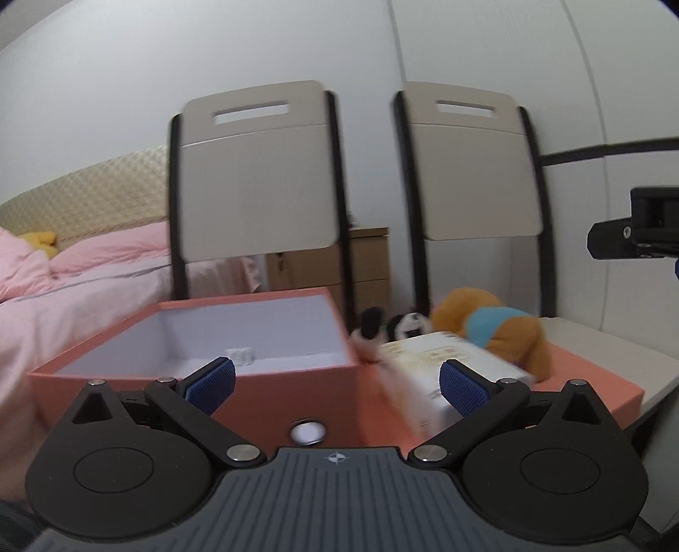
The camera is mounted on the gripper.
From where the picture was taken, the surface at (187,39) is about 113.1 cm away.
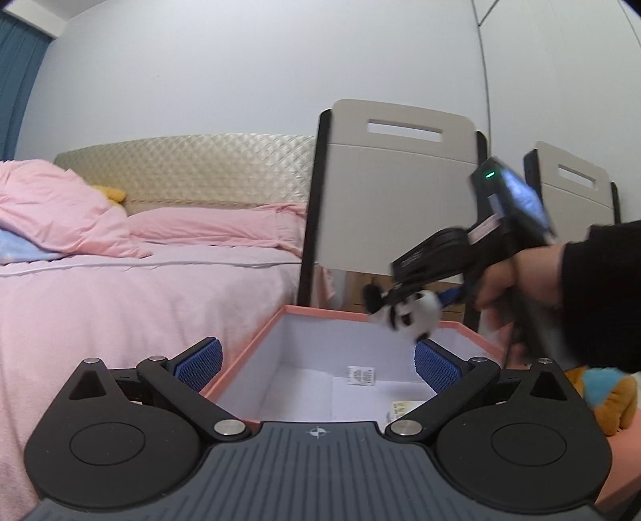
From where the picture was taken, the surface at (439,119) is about 50.2 cm away.
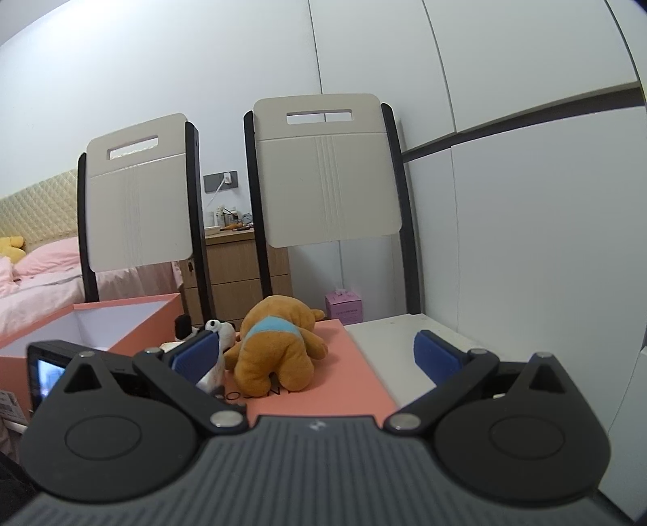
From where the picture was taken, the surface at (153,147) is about 57.6 cm away.
